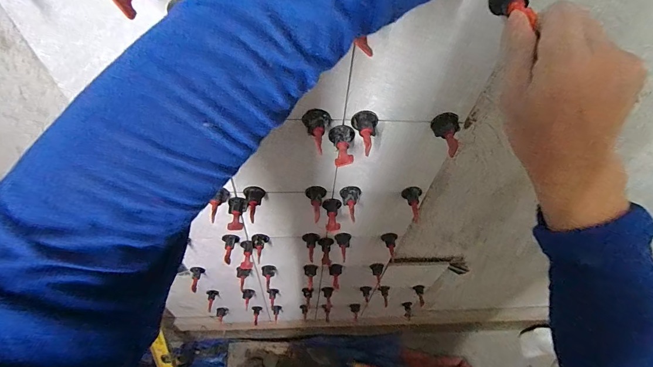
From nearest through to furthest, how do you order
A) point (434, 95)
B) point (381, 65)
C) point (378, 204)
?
1. point (381, 65)
2. point (434, 95)
3. point (378, 204)

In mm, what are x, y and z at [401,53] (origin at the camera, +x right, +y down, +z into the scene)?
(74, -129, 328)

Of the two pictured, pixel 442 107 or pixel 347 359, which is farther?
pixel 347 359

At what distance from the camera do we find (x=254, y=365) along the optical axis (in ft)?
4.432

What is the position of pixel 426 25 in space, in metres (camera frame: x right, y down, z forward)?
(0.092, -0.145, 0.305)

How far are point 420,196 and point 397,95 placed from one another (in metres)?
0.218

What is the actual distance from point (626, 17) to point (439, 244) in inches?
20.23

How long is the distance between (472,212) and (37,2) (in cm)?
66.6

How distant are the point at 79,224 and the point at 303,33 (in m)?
0.130

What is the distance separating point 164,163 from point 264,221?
466mm

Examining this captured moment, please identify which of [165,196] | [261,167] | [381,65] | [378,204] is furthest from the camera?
[378,204]

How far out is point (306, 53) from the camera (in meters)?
0.161

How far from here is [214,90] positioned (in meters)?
0.149

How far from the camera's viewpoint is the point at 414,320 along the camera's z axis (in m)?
1.146

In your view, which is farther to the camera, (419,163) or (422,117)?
(419,163)

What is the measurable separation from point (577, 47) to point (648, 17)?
0.701ft

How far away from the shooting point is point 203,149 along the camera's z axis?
0.155 metres

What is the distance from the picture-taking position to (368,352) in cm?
140.9

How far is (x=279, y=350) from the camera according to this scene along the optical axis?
135.9 centimetres

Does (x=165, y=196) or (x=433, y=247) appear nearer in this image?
(x=165, y=196)

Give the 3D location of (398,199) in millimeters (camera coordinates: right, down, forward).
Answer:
(118, 25, 545)

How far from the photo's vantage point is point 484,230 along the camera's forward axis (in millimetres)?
694

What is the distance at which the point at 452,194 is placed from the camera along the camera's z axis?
57.7 centimetres
